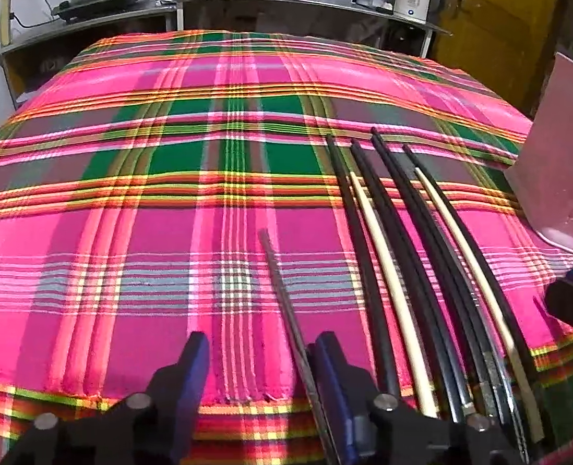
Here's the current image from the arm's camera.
the single grey metal chopstick @ <280, 295> to the plaid tablecloth @ <108, 264> straight line:
8.5 cm
the plaid tablecloth @ <108, 264> depth value:
13.9 cm
camera range to the point at <179, 103>:
25.3 cm
the point at <135, 14> depth:
81.4 cm
the point at <534, 297> or the point at <160, 5> nearer camera:
The point at <534, 297>
the point at <135, 14>–the point at <179, 103> distance:
93.9 cm
depth at the single grey metal chopstick @ <280, 295>:
14.1 cm
the point at <184, 241> depth estimate:
15.4 cm
